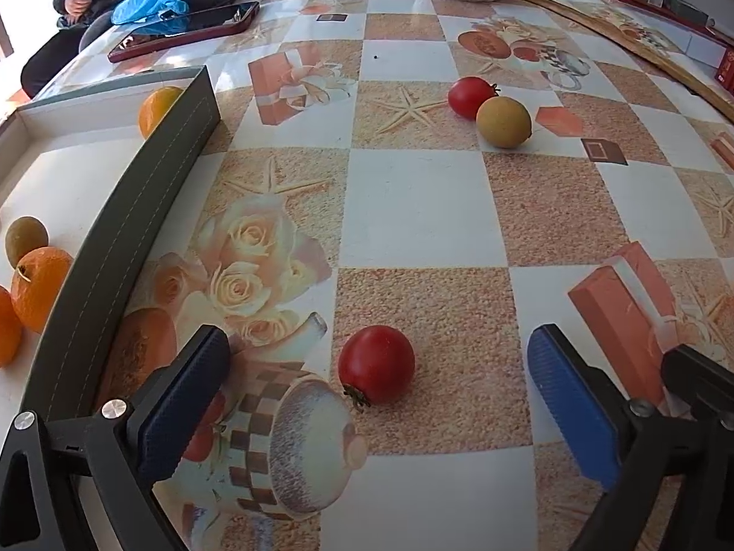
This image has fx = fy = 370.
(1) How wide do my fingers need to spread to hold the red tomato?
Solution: About 2.2 cm, judging by the image.
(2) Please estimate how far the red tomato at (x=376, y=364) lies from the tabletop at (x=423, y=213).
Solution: The distance is about 7.2 cm.
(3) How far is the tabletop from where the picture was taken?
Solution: 14.9 cm from the camera.
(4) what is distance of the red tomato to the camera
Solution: 9.3 cm, roughly.
